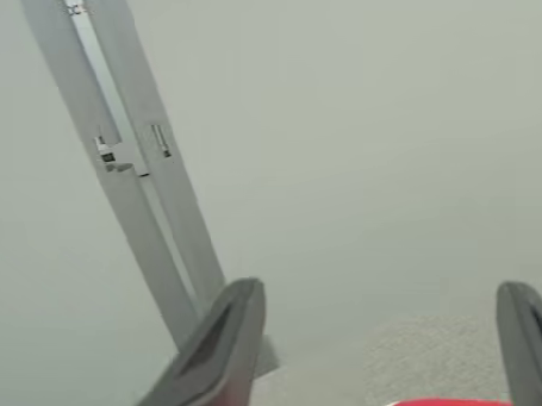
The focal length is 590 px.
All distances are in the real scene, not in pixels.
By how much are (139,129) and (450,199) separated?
38.9 cm

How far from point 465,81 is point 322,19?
0.649 feet

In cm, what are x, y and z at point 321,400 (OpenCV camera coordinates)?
(3.1, 12.3, 35.3)

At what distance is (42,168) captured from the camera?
59.8 cm

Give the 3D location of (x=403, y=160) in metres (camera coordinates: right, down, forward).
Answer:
(0.161, -0.053, 0.703)

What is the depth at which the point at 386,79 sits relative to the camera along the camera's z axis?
67.2cm

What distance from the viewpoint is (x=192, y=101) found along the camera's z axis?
61.6 centimetres

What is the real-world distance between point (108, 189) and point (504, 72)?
48.8 centimetres

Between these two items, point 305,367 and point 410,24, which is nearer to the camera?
point 305,367

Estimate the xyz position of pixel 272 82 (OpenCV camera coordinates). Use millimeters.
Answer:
(4, -126, 635)

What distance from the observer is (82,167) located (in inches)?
23.95

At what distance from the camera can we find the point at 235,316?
0.094 m

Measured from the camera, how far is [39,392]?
2.127 feet

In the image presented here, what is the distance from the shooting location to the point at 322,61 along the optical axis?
645 millimetres

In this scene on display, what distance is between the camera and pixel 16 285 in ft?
2.022

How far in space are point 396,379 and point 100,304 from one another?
1.293ft

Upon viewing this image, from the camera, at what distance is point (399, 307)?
75.4 cm

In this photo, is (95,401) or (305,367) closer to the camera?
(305,367)

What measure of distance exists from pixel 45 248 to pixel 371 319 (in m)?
0.389

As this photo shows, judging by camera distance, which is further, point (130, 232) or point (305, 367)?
point (130, 232)

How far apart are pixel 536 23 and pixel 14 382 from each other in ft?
2.414
